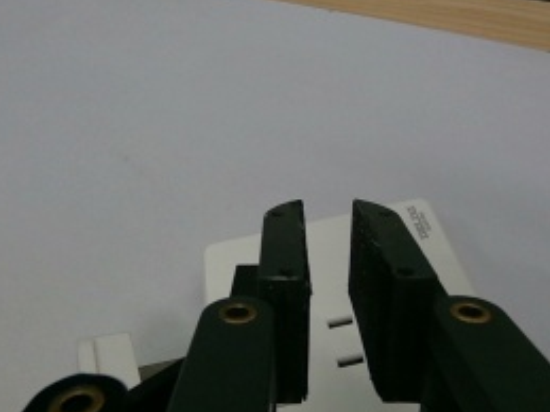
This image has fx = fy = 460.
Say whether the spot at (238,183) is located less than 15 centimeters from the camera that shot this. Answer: no
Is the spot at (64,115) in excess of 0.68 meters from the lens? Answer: no
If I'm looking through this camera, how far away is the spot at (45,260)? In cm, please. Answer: 21.1 centimeters
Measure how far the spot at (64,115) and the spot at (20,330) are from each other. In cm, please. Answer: 14.6 centimeters
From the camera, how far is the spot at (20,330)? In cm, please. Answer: 18.8 centimeters
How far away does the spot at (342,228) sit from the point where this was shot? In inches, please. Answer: 6.5 inches
